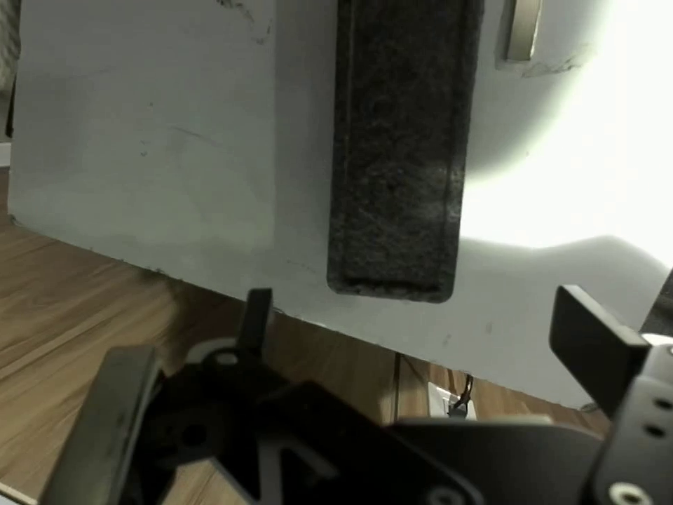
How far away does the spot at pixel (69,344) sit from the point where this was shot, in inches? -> 24.2
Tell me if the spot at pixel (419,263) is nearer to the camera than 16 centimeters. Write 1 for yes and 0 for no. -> 0
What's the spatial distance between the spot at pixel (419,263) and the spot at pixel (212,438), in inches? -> 4.5
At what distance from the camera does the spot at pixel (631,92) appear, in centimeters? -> 19.3
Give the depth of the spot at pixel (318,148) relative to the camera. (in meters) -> 0.220
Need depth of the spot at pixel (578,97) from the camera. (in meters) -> 0.197
